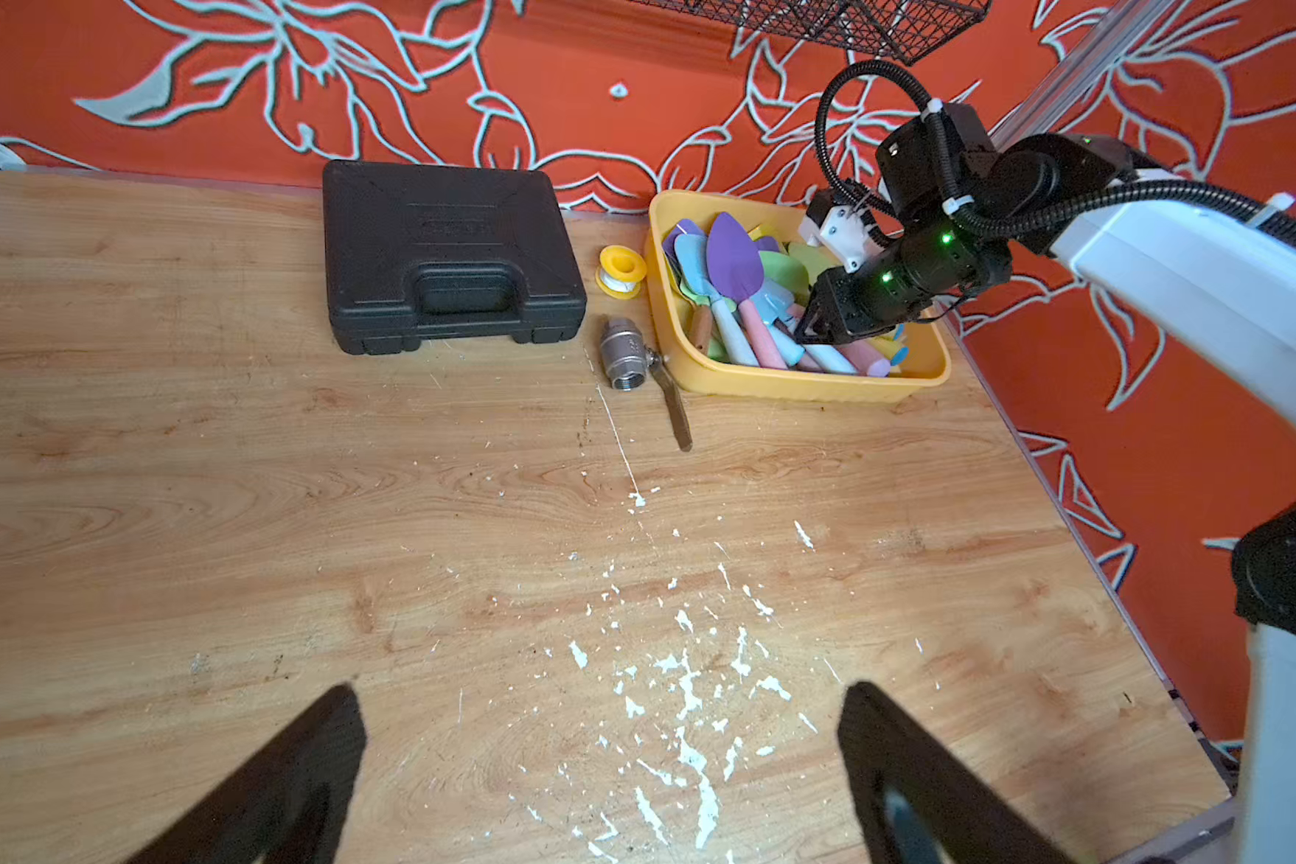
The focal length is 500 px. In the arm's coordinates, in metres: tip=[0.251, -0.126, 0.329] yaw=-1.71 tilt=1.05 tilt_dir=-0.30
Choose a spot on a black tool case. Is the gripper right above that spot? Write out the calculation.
Black tool case: at (449, 256)
Going straight down, the gripper lands at: (481, 746)
Gap right in the image ≈ -0.078 m
Gap up in the image ≈ 0.369 m
Image right, in the arm's axes = (cos(yaw), sin(yaw)) = (cos(-1.71), sin(-1.71)) = (-0.139, -0.990)
Image up, in the arm's axes = (-sin(yaw), cos(yaw)) = (0.990, -0.139)
Move = gap right × image right + gap up × image up = -0.078 × (-0.139, -0.990) + 0.369 × (0.990, -0.139) = (0.376, 0.026) m
Target = tip + move = (0.251, -0.126) + (0.376, 0.026) = (0.627, -0.100) m
Distance to move = √(0.376² + 0.026²) = 0.377 m
Lined up (within 0.02 m)? 0.377 ≥ 0.02, so no
